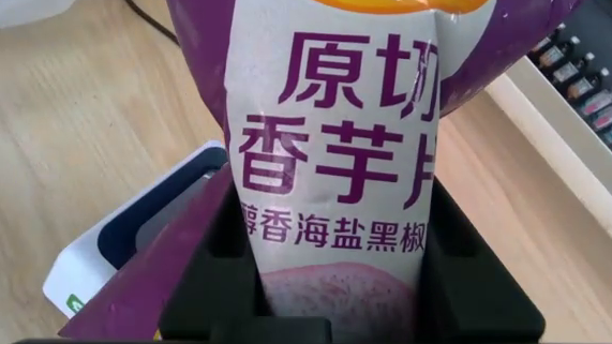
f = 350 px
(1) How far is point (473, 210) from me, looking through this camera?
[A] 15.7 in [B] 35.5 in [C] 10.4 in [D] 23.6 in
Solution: [A]
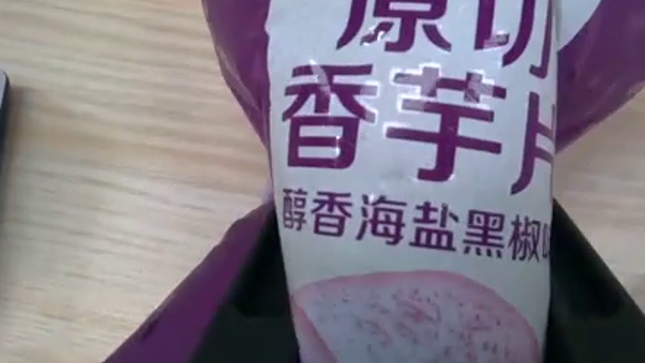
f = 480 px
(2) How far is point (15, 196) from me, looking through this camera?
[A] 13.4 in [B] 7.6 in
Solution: [B]
